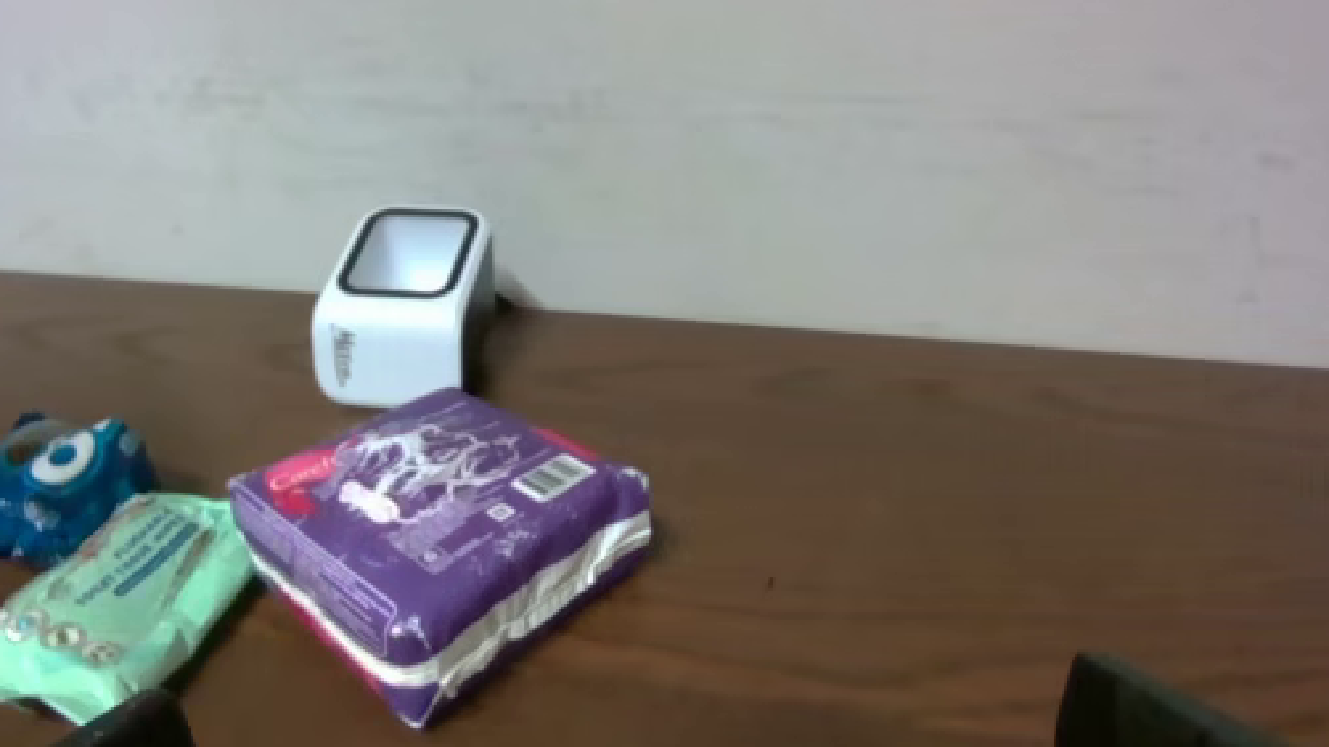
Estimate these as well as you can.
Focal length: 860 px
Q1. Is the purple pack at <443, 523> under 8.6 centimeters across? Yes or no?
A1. no

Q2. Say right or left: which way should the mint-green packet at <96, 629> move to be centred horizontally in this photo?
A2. right

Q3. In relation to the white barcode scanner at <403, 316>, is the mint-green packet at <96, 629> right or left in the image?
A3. left

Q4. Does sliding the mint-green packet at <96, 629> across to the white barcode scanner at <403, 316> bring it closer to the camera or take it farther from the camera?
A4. farther

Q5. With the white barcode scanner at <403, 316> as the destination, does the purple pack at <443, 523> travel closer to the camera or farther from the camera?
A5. farther

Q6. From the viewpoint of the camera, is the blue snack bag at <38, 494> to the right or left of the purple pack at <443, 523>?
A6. left

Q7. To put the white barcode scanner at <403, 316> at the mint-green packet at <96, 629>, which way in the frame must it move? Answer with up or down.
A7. down

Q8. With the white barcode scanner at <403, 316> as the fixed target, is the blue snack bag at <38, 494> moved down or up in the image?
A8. up

